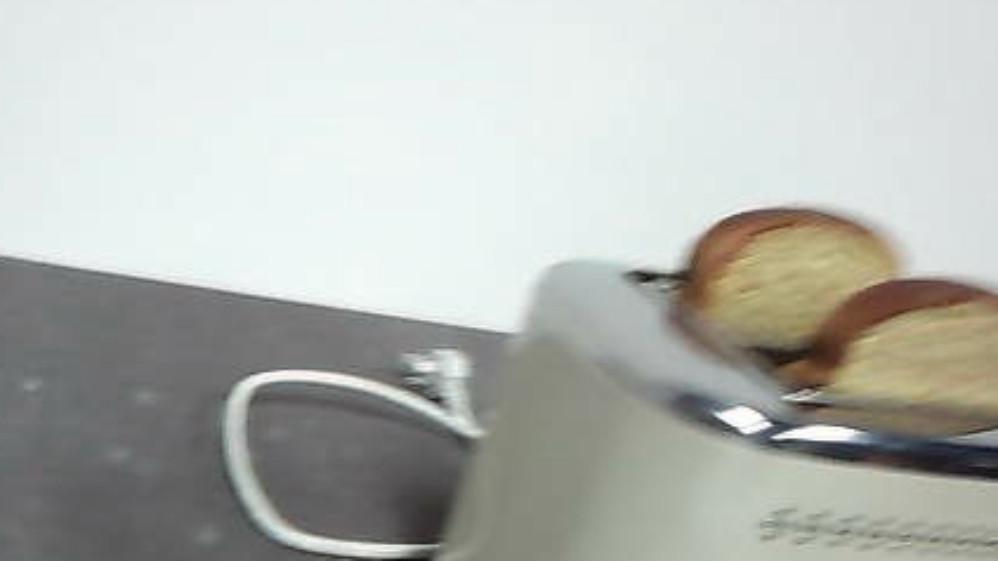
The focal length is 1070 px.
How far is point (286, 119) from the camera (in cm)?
78.4
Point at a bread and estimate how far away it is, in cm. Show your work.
Position in the image: (940, 342)
Edge pixels: (914, 404), (932, 278)
Apparent size = √((932 − 914)² + (404 − 278)²) = 127 px
Real size ≈ 4.5 cm
Distance from the camera = focal length × real size / apparent size = 1070 × 4.5 / 127 = 37.9 cm
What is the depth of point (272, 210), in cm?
82.0
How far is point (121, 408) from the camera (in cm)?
62.4
